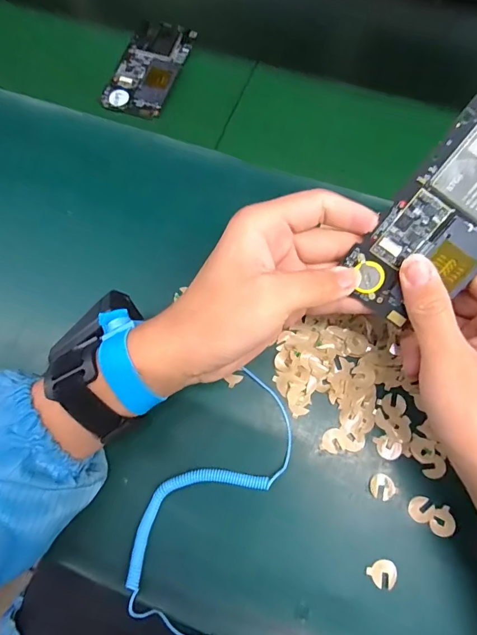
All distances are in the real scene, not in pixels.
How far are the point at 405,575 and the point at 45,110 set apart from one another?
507 mm

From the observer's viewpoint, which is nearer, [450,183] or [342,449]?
[450,183]

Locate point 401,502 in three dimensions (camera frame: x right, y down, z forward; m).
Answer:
(0.117, 0.133, 0.286)

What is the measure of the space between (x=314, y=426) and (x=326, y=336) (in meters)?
0.071

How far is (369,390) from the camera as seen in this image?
1.006ft

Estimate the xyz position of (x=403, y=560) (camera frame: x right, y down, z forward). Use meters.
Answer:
(0.115, 0.169, 0.277)

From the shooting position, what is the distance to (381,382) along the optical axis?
0.309m

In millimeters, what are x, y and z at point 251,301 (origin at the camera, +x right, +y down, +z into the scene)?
(7, -9, 211)

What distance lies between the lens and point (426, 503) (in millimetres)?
284

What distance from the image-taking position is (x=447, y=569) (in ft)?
0.903

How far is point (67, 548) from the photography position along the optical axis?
284mm

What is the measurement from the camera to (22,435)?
0.232 metres

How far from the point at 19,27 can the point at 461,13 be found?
31.79 inches

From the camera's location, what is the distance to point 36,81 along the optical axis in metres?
0.639

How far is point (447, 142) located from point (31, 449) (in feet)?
0.964

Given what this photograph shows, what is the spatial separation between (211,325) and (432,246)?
13.9 centimetres

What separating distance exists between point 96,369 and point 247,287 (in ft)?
0.339

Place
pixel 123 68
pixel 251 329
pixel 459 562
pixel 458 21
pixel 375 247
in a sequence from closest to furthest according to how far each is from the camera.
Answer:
pixel 251 329, pixel 375 247, pixel 459 562, pixel 123 68, pixel 458 21

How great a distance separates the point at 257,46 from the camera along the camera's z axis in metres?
0.872

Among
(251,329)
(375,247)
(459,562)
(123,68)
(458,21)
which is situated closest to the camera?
(251,329)

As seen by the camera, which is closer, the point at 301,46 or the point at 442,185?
the point at 442,185

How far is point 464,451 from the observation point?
0.709 ft

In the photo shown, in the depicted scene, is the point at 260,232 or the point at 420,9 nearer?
the point at 260,232
